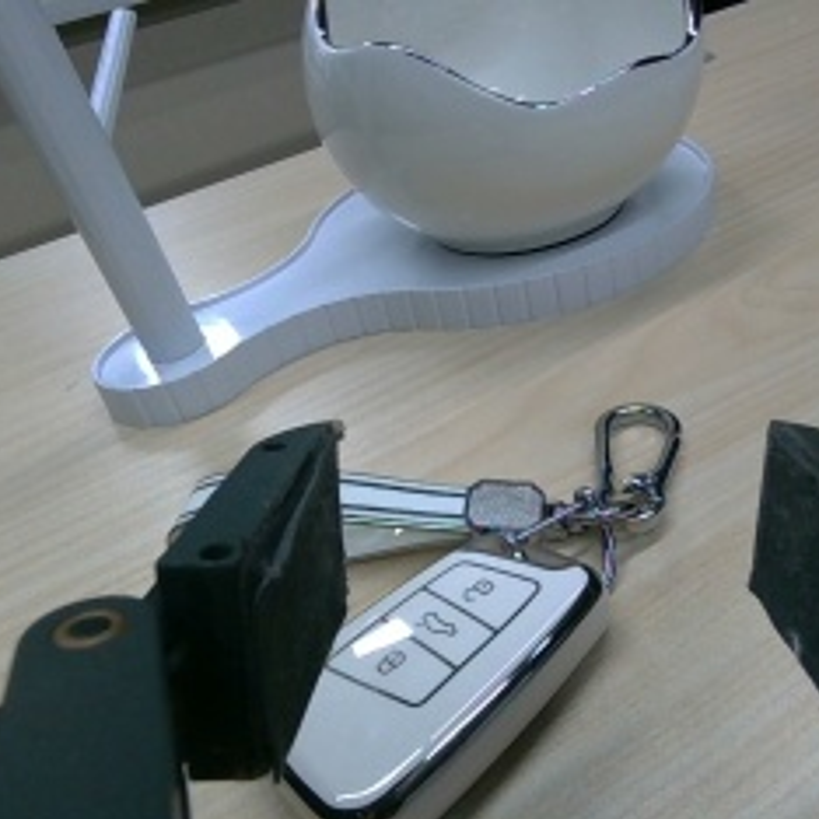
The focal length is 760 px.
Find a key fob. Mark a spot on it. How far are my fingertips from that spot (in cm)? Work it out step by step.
Where the fingertips would meet: at (554, 470), depth ~ 11.4 cm
Key fob: at (456, 656), depth ~ 13.7 cm
Forward = object depth - fingertip depth = 13.7 - 11.4 = 2.3 cm
Right of the fingertips ~ -1.6 cm
Down from the fingertips ~ 3.5 cm
Total distance = sqrt(forward**2 + right**2 + down**2) = sqrt(2.3**2 + (-1.6)**2 + 3.5**2) = 4.5 cm
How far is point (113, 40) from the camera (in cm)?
22.4
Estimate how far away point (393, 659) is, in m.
0.139
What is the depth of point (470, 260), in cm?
26.4
